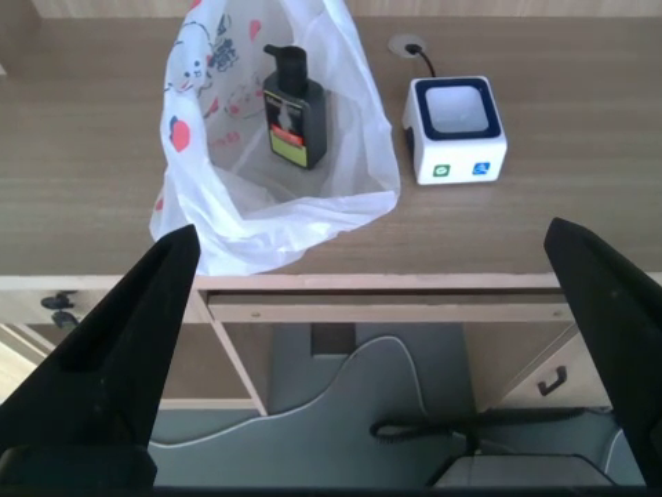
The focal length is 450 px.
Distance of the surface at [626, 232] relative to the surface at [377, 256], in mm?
~278 millimeters
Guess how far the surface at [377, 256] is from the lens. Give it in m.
~0.482 meters
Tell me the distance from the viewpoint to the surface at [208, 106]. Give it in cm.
~53.1 centimeters
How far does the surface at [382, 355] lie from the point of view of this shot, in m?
~1.161 meters
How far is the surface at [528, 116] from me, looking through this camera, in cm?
~61.2 centimeters
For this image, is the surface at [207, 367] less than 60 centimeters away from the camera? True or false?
false
